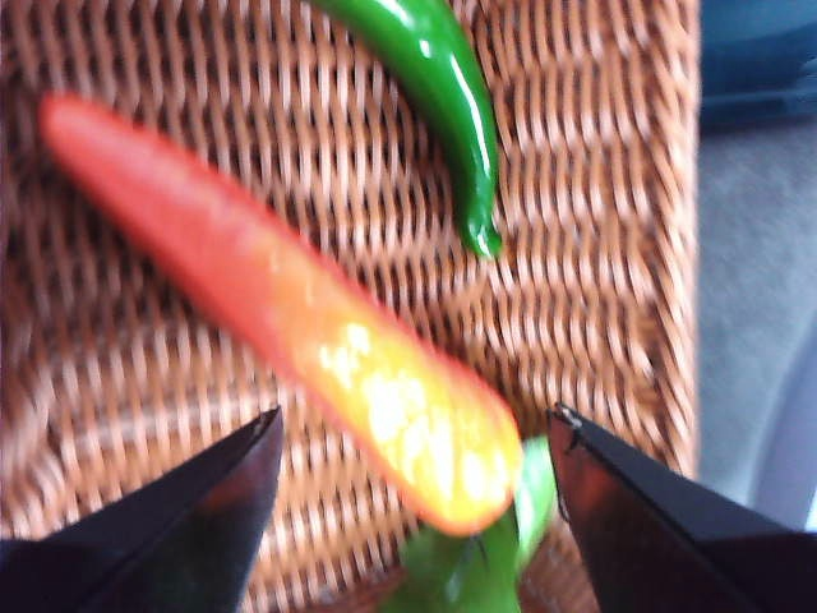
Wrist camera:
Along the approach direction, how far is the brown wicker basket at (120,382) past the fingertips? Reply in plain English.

The approach depth from the fingertips to the brown wicker basket is about 1.5 centimetres.

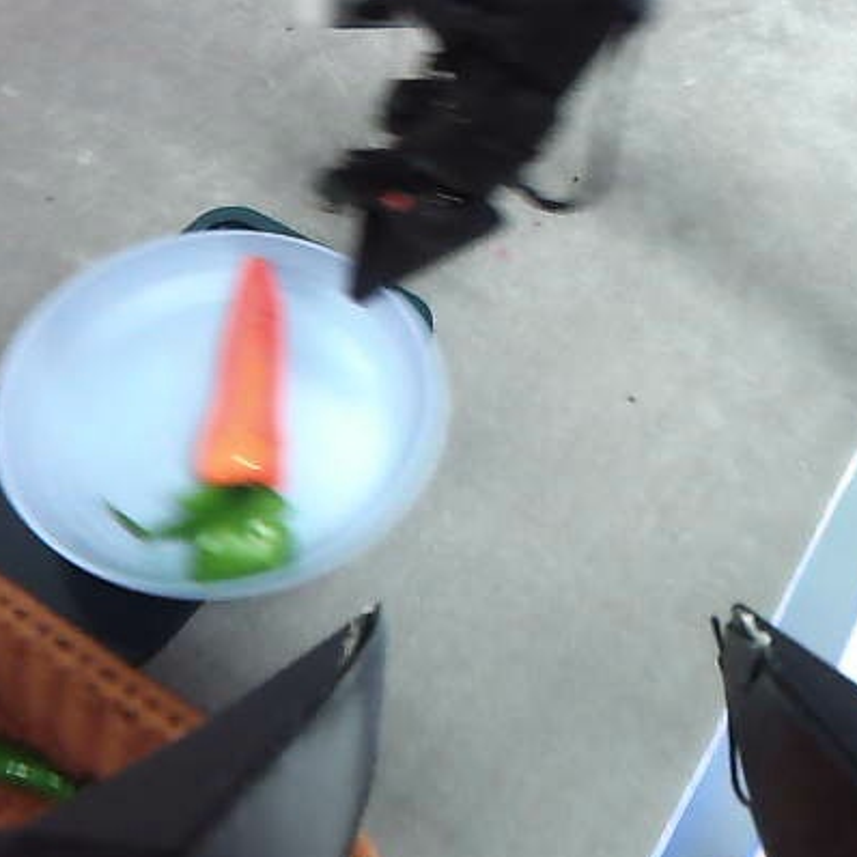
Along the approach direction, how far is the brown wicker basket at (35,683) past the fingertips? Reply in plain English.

The approach depth from the fingertips to the brown wicker basket is about 21.9 centimetres.

